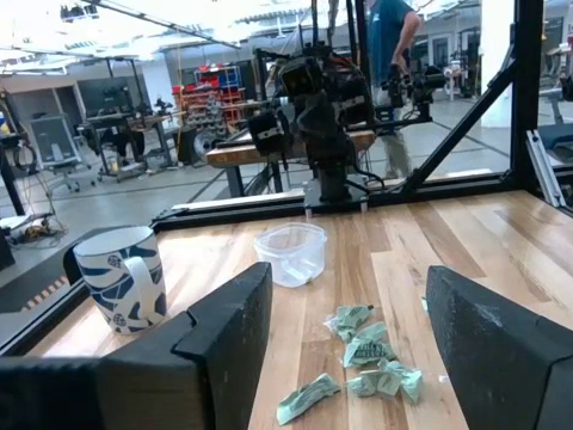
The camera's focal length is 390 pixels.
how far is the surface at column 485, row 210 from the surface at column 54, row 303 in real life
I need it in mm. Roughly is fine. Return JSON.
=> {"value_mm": 668}
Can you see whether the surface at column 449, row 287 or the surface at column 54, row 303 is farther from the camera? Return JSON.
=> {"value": "surface at column 54, row 303"}
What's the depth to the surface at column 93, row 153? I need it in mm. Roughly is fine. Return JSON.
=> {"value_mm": 5177}
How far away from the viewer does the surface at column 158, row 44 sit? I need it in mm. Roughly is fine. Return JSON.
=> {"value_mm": 4544}
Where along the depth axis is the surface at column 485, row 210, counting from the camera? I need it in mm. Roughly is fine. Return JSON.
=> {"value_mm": 631}
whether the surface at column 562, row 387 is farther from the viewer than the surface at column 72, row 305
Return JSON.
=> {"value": false}
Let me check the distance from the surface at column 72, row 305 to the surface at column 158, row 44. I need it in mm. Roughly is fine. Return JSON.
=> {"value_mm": 4645}
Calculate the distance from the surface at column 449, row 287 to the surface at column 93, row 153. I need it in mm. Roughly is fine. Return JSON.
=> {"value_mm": 5725}
